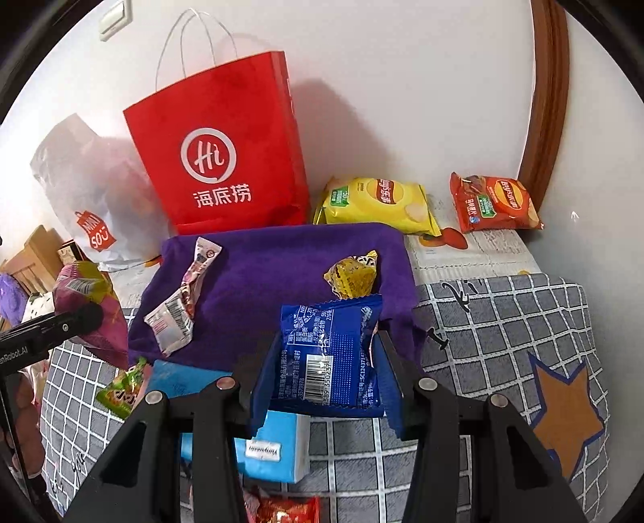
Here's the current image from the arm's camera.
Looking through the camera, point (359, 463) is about 0.171 m away.
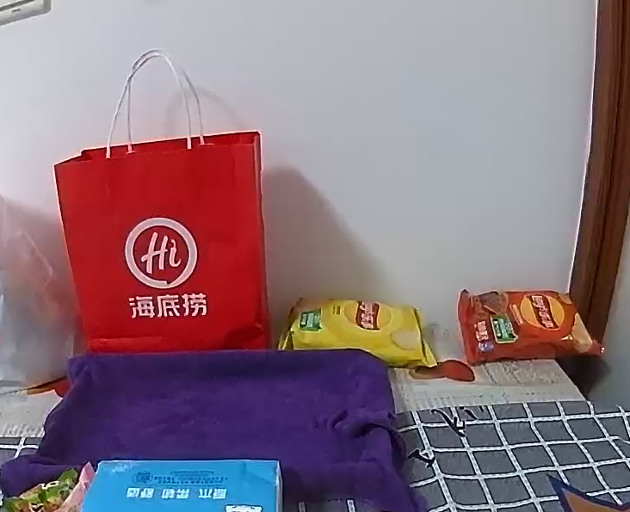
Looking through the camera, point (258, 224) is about 0.576 m away.
